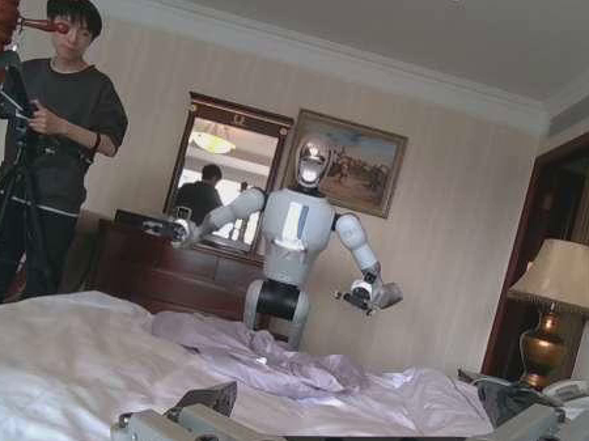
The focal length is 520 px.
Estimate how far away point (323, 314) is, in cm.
371.0
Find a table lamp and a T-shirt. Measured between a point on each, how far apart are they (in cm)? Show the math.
Table lamp: at (556, 283), depth ≈ 234.0 cm
T-shirt: at (83, 97), depth ≈ 212.8 cm
Difference in the image plane ≈ 220.9 cm
Depth difference = 234.0 - 212.8 = 21.2 cm
Distance = sqrt(difference in the image plane^2 + depth difference^2) = sqrt(220.9^2 + 21.2^2) = 221.9 cm
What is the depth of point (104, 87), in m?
2.188
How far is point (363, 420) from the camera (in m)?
1.055
